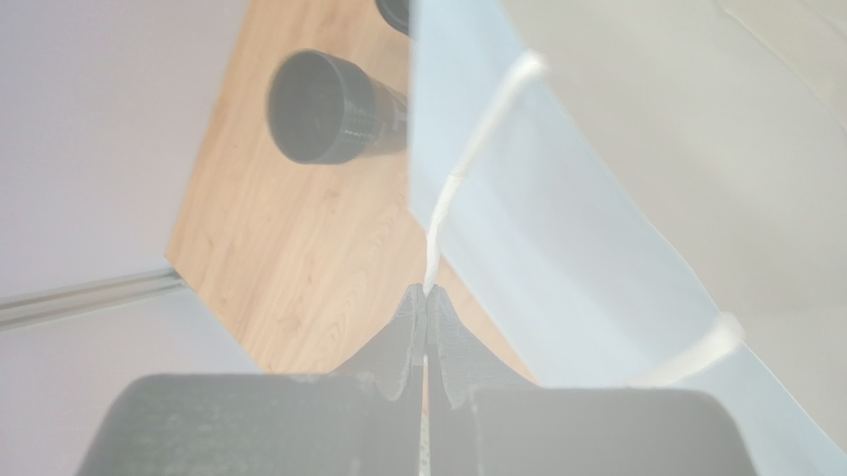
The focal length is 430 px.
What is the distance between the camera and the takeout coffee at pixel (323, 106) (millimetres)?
around 382 millimeters
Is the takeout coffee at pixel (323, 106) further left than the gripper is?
yes
